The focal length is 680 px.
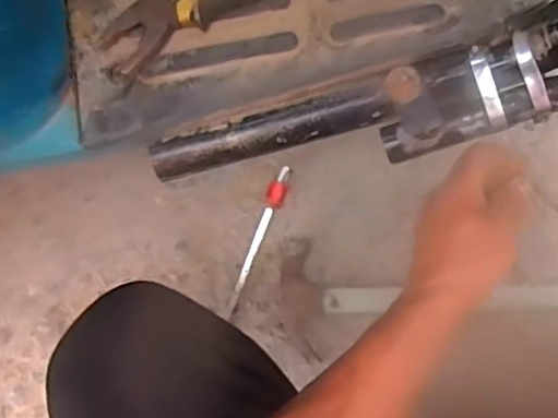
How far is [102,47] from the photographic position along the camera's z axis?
521 mm

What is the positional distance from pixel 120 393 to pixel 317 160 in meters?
0.364

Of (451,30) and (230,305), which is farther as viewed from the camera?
(230,305)

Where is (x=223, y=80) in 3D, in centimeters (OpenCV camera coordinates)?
(-4.1, -9.6, 50.6)

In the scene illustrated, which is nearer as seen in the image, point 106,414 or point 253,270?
point 106,414

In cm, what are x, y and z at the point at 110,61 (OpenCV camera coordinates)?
(-12.6, -11.2, 52.5)

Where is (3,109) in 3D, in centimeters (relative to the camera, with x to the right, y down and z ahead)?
(-19.1, -7.0, 49.5)

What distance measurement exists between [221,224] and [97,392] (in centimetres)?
31.7

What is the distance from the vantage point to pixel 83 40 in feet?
1.727

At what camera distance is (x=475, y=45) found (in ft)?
1.597

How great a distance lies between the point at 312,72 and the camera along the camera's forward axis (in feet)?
1.623

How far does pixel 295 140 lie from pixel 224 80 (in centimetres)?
6.9

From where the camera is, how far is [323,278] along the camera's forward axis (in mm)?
761

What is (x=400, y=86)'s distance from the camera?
0.482 meters

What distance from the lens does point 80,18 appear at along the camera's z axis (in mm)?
529

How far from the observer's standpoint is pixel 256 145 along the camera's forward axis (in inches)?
20.03

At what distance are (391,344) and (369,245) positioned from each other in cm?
29.9

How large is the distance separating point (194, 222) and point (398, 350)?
405 millimetres

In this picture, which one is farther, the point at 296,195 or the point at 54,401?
the point at 296,195

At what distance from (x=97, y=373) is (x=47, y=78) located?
0.684 feet

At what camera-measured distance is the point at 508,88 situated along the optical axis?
18.92 inches
